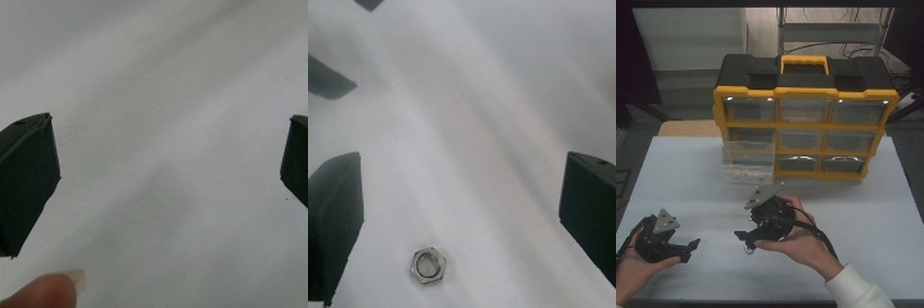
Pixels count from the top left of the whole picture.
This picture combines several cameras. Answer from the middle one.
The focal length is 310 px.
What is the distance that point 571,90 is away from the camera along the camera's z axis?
27.9cm

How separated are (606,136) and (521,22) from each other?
5.55 inches

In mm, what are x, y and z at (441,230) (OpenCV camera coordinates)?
(-15, 53, 213)

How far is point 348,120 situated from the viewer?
0.813ft

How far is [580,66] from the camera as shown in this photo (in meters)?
0.293

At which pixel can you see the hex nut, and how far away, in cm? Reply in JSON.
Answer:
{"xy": [429, 265], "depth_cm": 20.1}

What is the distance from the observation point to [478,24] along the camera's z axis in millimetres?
309

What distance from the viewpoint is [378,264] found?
0.199 meters

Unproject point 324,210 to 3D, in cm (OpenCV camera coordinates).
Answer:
(-3.1, 1.3, 6.6)

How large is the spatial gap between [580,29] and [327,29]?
0.248m

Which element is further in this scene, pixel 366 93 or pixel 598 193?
pixel 366 93

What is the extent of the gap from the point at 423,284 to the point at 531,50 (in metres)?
0.225

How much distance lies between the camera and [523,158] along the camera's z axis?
0.244 meters

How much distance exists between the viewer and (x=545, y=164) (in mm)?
244

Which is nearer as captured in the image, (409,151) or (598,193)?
(598,193)

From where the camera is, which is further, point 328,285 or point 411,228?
point 411,228

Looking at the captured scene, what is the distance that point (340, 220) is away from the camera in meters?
0.076
